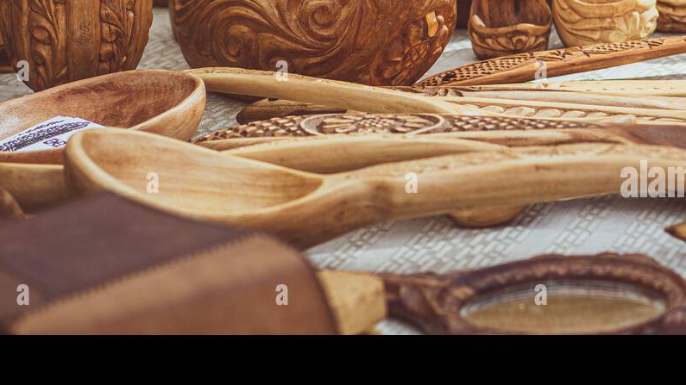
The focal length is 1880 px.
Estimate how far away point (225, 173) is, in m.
0.751
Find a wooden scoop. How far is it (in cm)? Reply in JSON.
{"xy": [390, 185], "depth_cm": 72.9}
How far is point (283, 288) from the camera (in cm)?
64.8
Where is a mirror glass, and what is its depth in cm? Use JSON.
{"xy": [564, 307], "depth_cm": 70.7}
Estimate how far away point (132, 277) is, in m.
0.636
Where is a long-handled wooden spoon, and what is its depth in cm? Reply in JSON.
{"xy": [559, 102], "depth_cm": 85.3}
